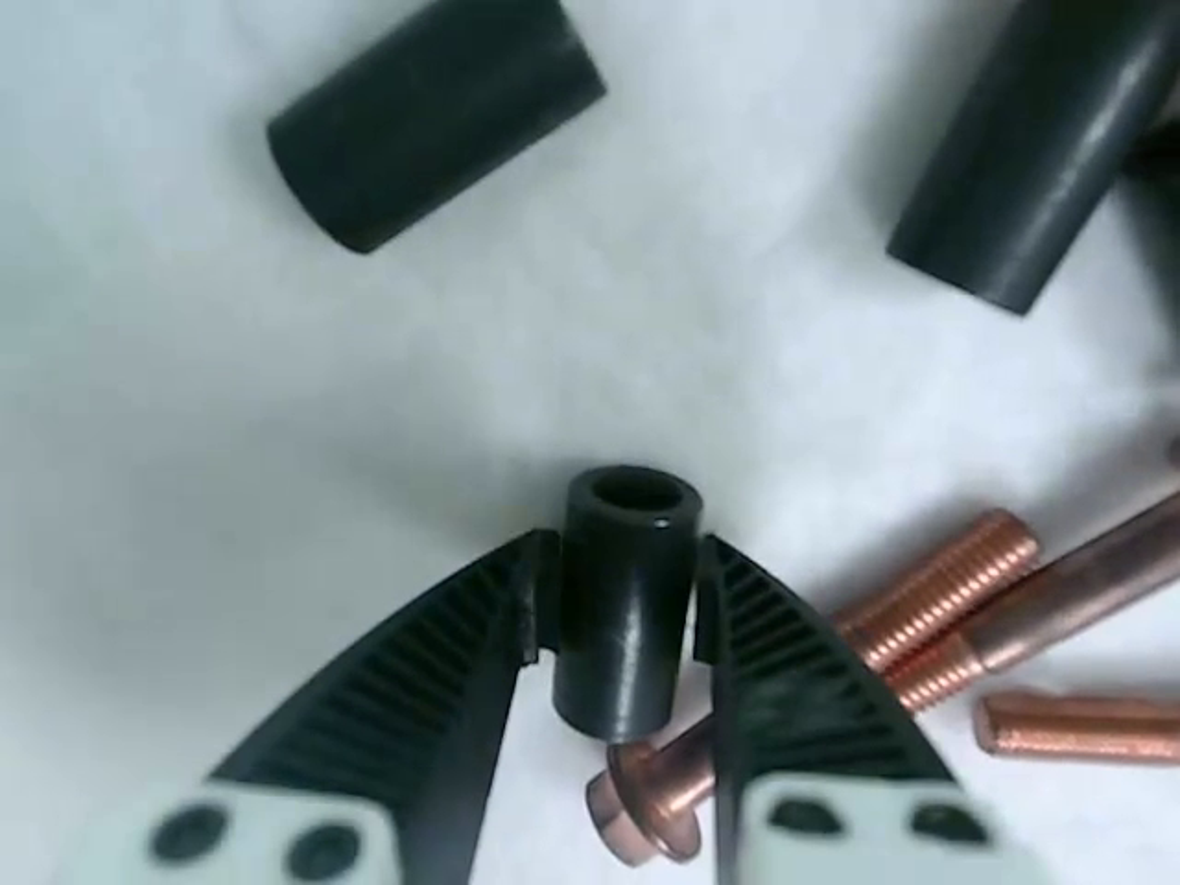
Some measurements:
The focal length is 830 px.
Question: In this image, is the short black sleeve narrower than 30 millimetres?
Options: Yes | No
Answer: Yes

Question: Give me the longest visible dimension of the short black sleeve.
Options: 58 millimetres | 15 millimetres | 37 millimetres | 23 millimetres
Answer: 37 millimetres

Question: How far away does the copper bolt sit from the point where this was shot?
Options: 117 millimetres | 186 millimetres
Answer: 117 millimetres

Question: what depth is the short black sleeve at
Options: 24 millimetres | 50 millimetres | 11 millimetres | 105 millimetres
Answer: 105 millimetres

